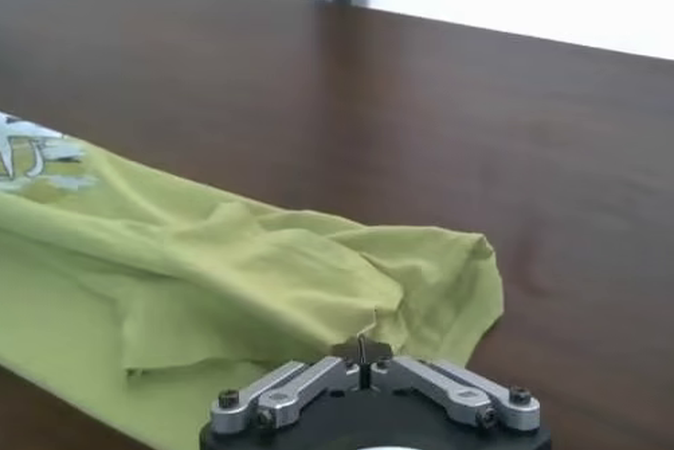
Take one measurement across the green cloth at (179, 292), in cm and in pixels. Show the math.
Real size ≈ 19.1 cm
Edge pixels: (141, 440), (208, 187)
Size in pixels = √((208 - 141)² + (440 - 187)²) = 262 px
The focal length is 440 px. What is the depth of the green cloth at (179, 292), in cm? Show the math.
Depth = focal length × real size / size in pixels = 440 × 19.1 / 262 = 32.1 cm
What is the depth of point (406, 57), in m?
0.50
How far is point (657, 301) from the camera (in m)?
0.30
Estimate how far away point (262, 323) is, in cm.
28.1
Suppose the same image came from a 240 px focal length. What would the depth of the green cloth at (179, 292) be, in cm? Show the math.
Depth = focal length × real size / size in pixels = 240 × 19.1 / 262 = 17.5 cm
